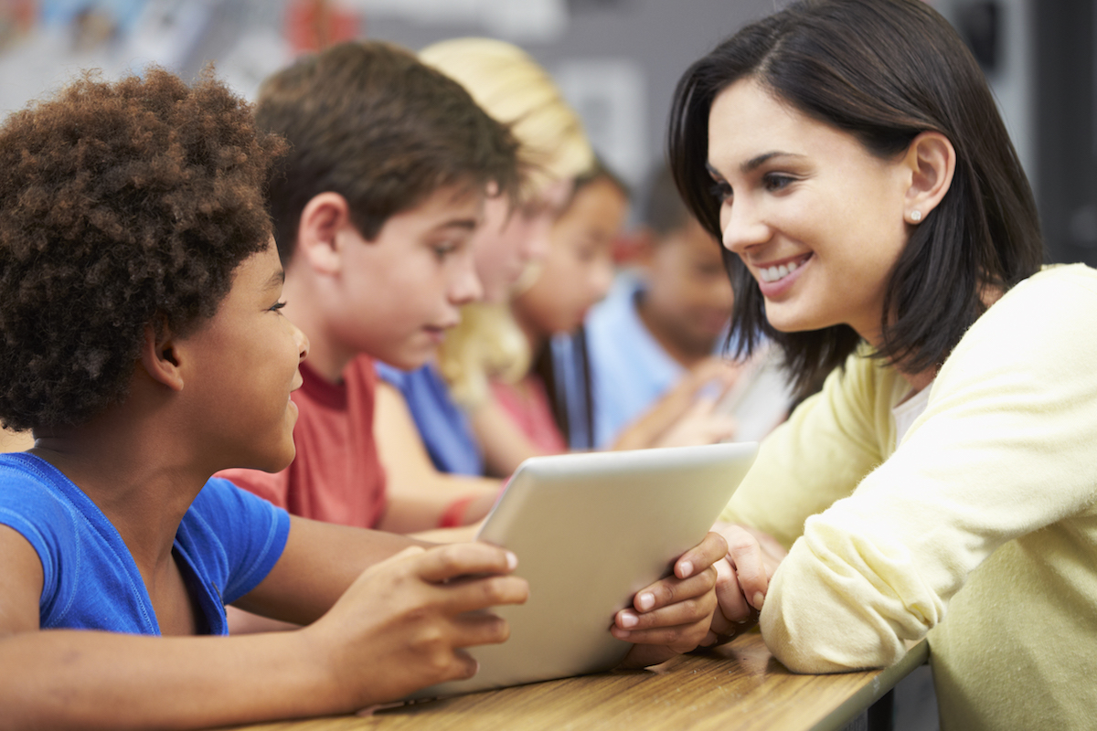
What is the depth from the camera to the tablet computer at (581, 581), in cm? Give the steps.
Edges: (414, 695), (756, 443)
Real size parallel to the image plane ≈ 26.8 cm
Size in pixels = √((756 − 414)² + (695 − 443)²) = 425 px
Focal length ≈ 2430 px
Distance = focal length × real size / size in pixels = 2430 × 26.8 / 425 = 153.2 cm
